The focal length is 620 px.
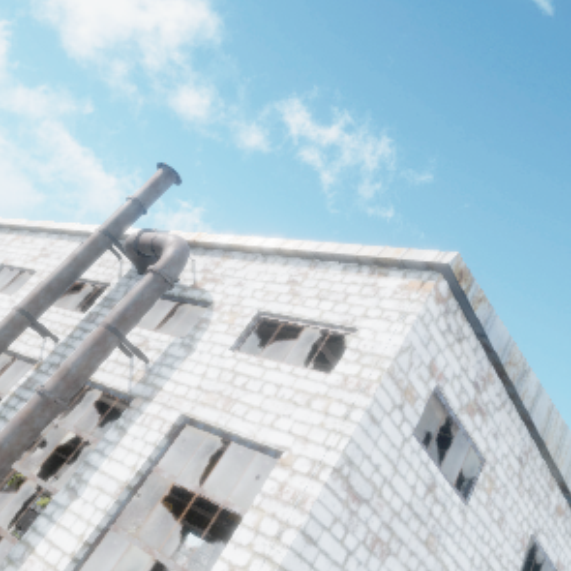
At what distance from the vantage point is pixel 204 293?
51.7 feet

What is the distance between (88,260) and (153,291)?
159 inches

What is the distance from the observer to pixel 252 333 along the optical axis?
45.8 feet

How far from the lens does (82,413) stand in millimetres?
49381

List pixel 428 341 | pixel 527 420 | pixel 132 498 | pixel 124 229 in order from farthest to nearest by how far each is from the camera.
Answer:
pixel 124 229, pixel 527 420, pixel 132 498, pixel 428 341

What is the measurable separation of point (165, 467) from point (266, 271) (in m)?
4.47

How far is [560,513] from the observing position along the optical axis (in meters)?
16.8

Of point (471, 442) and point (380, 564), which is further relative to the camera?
point (471, 442)

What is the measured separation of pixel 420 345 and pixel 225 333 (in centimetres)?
456

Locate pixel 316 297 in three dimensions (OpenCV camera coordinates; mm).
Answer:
(741, 209, 13327)

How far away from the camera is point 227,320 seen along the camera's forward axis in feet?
47.5

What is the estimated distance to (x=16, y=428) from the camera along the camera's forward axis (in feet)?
44.3

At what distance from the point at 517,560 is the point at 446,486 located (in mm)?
4336

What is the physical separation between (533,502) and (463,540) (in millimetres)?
3361

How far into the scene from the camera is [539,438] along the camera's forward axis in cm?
1497

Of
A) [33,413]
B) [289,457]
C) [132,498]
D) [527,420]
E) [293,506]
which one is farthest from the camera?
[527,420]

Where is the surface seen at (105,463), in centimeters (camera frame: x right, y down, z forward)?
(-321, 325, 1333)

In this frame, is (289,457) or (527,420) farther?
(527,420)

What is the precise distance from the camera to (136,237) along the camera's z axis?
54.9ft

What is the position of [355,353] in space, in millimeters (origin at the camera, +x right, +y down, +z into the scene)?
(1352, 1206, 11594)

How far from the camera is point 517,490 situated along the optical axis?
584 inches

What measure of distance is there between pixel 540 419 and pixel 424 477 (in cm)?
450

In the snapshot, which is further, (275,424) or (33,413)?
(33,413)
